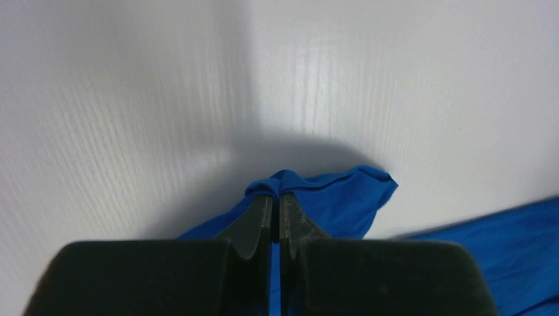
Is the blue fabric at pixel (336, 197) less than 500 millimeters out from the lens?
Yes
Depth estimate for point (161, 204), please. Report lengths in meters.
0.166
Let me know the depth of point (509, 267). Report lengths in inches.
12.9
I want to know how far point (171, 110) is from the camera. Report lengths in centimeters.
14.4
